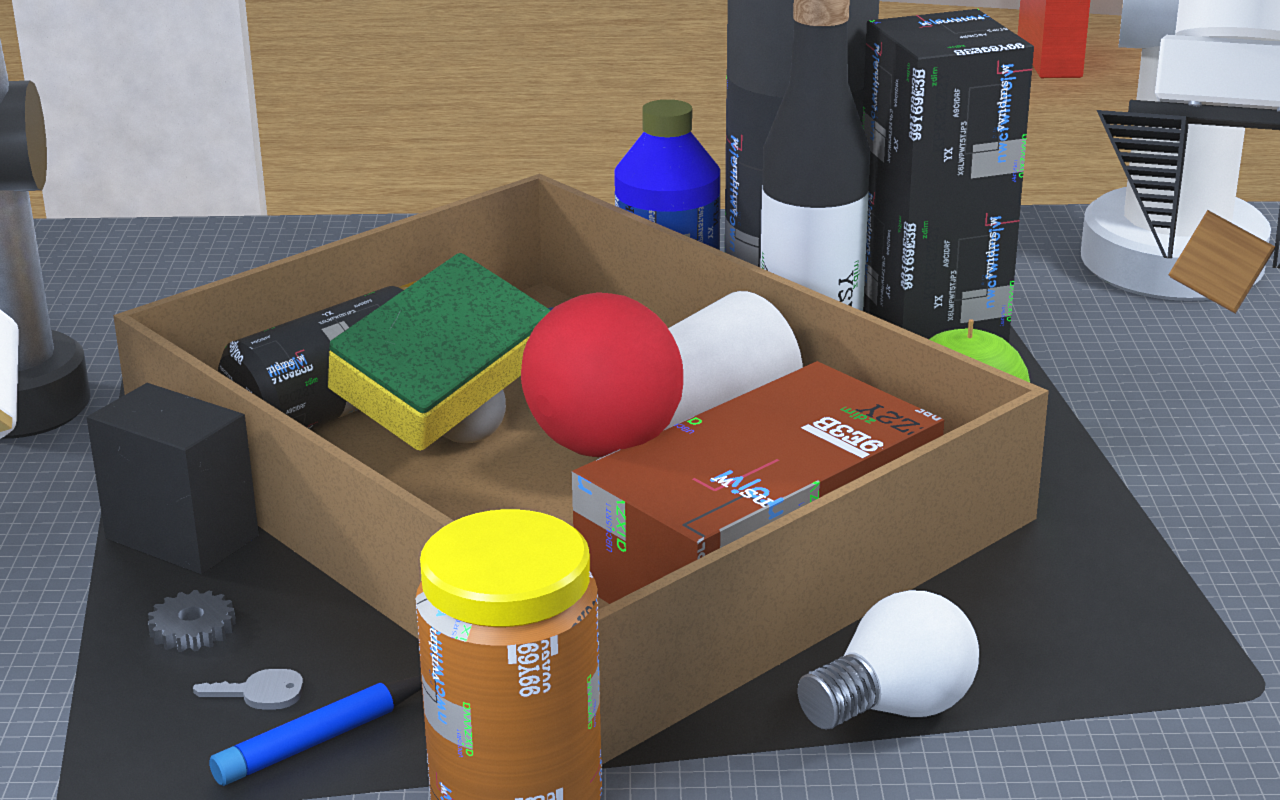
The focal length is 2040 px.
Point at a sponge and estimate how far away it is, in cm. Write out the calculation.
Position in the image: (435, 350)
Opposite edges: (359, 408), (516, 288)
Apparent size = √((516 − 359)² + (408 − 288)²) = 198 px
Actual size ≈ 10.9 cm
Distance from the camera = focal length × actual size ÷ apparent size = 2040 × 10.9 ÷ 198 = 112.3 cm
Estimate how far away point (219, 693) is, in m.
0.923
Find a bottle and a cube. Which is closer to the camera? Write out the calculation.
Bottle: pixel (817, 164), depth ≈ 111.4 cm
Cube: pixel (1221, 261), depth ≈ 81.1 cm
Comparison: 81.1 < 111.4
Answer: cube
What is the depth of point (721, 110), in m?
3.853
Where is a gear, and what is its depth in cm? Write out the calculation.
Position in the image: (191, 620)
Opposite edges: (149, 627), (234, 614)
Apparent size = √((234 − 149)² + (627 − 614)²) = 86 px
Actual size ≈ 4.0 cm
Distance from the camera = focal length × actual size ÷ apparent size = 2040 × 4.0 ÷ 86 = 94.9 cm
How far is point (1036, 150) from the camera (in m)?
3.655
